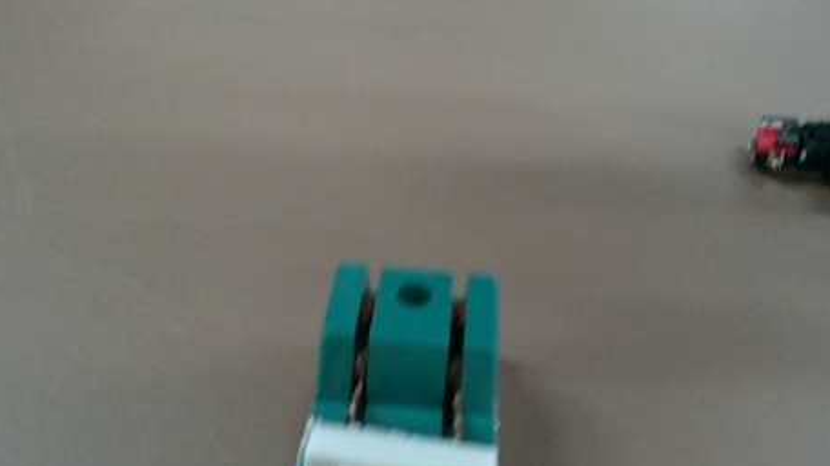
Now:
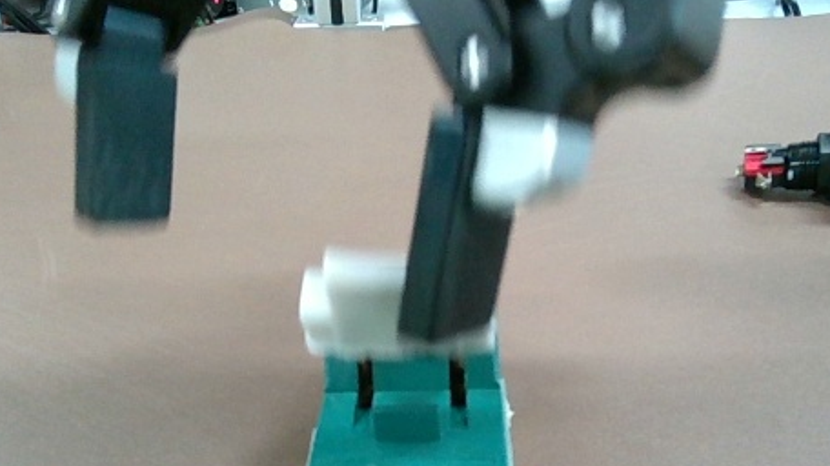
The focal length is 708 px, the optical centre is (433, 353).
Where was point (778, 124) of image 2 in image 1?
[800, 86]
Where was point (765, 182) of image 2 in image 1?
[776, 162]
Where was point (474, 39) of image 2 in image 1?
moved
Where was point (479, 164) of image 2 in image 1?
moved
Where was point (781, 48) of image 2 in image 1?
out of view
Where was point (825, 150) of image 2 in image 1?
out of view
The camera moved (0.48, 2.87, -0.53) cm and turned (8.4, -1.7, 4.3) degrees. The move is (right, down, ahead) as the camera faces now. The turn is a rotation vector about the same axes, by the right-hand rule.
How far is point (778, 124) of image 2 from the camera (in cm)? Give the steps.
Same point in image 1: (800, 86)
Lens distortion: small
Without the rotation = (800, 86) rotated by (-8.4, 1.7, -4.3) degrees = (793, 170)
Parallax in y = 170 - 124 = 46 px
Pixels from centre = 170 - 353 = -183 px
Depth = (focal length × move down - pixels from centre × move ahead) / parallax = (708 × 2.87 - (-183) × (-0.53)) / 46 = (2031.96 - 96.99) / 46 = 1934.97 / 46 = 42.1 cm
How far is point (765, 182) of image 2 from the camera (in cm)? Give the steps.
Same point in image 1: (776, 162)
Lens distortion: small
Without the rotation = (776, 162) rotated by (-8.4, 1.7, -4.3) degrees = (780, 243)
Parallax in y = 243 - 182 = 61 px
Pixels from centre = 243 - 353 = -110 px
Depth = (focal length × move down - pixels from centre × move ahead) / parallax = (708 × 2.87 - (-110) × (-0.53)) / 61 = (2031.96 - 58.3) / 61 = 1973.66 / 61 = 32.4 cm
